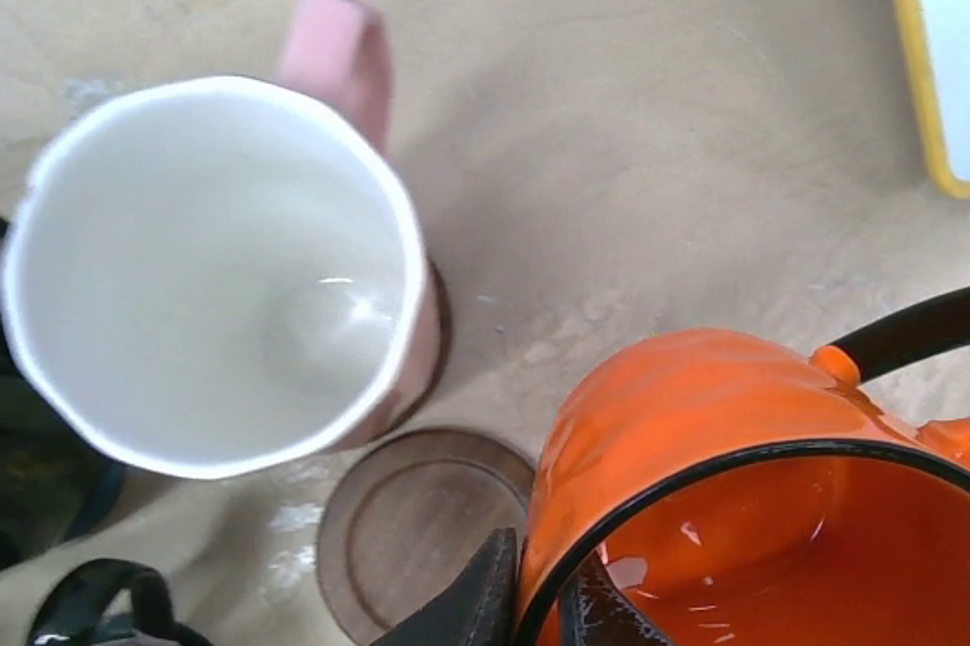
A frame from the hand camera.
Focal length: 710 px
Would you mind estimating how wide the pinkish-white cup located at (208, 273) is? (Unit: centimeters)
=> 8.4 cm
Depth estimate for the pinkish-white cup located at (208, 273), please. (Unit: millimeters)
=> 200 mm
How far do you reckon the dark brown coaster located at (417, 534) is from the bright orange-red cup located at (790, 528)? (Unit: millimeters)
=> 140 mm
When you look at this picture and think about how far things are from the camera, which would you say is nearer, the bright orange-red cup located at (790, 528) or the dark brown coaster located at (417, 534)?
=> the bright orange-red cup
